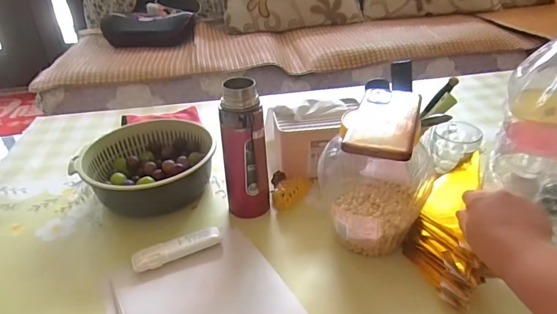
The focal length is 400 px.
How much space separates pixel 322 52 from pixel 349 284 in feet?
3.934

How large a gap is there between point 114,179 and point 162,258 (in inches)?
9.06

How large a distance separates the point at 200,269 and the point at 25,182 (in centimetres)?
44.9

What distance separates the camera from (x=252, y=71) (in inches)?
58.12

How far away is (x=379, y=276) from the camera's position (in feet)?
1.760

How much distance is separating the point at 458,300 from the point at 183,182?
1.451 ft

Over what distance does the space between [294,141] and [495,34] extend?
1.355 meters

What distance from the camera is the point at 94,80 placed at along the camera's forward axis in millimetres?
1429

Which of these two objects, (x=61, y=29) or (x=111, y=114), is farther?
(x=61, y=29)

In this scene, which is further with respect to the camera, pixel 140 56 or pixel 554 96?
pixel 140 56

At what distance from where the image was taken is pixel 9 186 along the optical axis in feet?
2.490

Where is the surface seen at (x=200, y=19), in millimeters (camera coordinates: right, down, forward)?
(-385, -676, 1985)

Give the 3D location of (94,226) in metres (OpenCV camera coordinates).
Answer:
(-0.296, 0.111, 0.650)

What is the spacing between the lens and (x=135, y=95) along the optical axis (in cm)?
143.7

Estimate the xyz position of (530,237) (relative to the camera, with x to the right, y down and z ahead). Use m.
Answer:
(0.242, 0.077, 0.388)

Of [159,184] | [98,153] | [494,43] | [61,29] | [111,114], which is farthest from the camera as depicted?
[61,29]

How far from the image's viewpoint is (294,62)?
1.509 meters

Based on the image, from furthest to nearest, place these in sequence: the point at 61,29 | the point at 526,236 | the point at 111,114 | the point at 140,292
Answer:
the point at 61,29 → the point at 111,114 → the point at 140,292 → the point at 526,236

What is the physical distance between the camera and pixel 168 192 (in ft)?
2.197

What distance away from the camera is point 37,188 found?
2.491ft

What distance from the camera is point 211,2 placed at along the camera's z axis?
6.572 feet

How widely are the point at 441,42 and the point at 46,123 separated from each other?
1.376 meters

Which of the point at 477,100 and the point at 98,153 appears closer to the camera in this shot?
the point at 98,153
